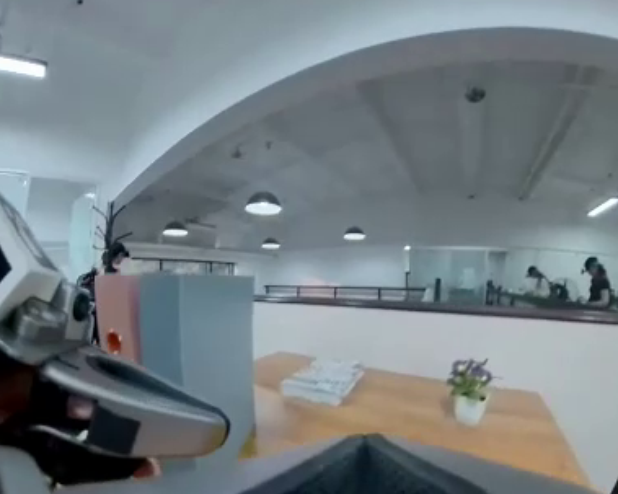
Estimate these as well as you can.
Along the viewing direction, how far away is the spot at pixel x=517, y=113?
Its depth is about 253.9 cm.
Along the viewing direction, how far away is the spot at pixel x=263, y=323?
Its depth is about 110.1 cm.
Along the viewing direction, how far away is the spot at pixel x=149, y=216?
Its depth is about 531.4 cm.
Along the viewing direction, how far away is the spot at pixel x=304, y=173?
Its depth is about 524.5 cm.
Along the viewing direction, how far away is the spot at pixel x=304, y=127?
Its depth is about 388.7 cm.
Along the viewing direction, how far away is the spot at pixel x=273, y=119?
Its depth is about 366.8 cm.
